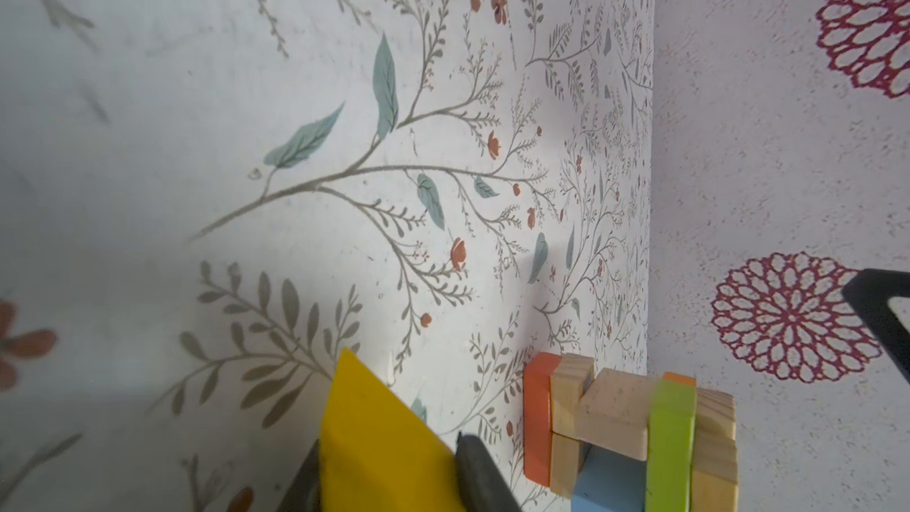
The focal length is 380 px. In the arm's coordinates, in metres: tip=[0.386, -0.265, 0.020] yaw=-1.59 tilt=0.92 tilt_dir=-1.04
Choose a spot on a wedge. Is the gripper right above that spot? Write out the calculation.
Wedge: at (389, 480)
Spot straight below the gripper: (341, 430)
Offset right in the image ~ -0.019 m (measured in the arm's xy plane; from this camera angle, the point appears right of the landing spot)
Offset up in the image ~ 0.012 m (measured in the arm's xy plane; from this camera angle, the point appears below the landing spot)
Image right, in the arm's axes = (cos(yaw), sin(yaw)) = (cos(-1.59), sin(-1.59)) = (-0.019, -1.000)
Image up, in the arm's axes = (-sin(yaw), cos(yaw)) = (1.000, -0.019)
Move = offset right * image right + offset up * image up = -0.019 * (-0.019, -1.000) + 0.012 * (1.000, -0.019) = (0.012, 0.019) m
Goal = tip + move = (0.386, -0.265) + (0.012, 0.019) = (0.398, -0.246) m
Length of the move = sqrt(0.012**2 + 0.019**2) = 0.022 m
Lined up (within 0.02 m)? 0.022 >= 0.02, so no
